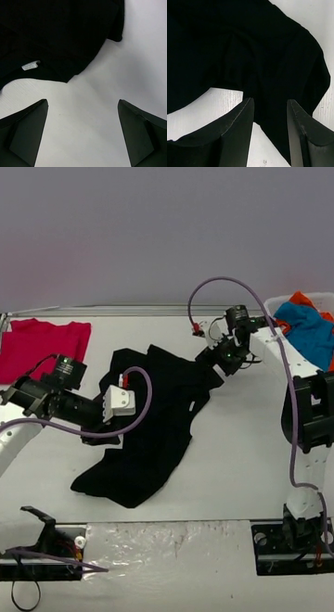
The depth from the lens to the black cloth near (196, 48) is 0.318 metres.
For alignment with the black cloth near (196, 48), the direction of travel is left.
